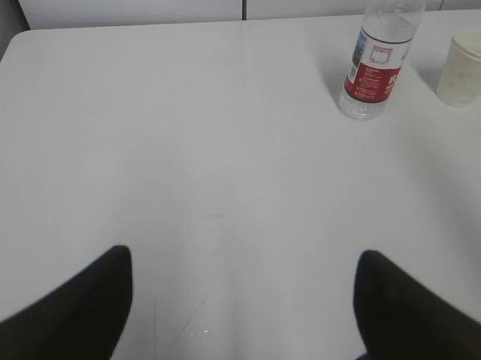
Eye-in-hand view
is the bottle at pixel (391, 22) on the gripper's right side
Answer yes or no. Yes.
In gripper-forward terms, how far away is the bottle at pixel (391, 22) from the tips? 0.306 meters.
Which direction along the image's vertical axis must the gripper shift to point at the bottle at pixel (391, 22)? Up.
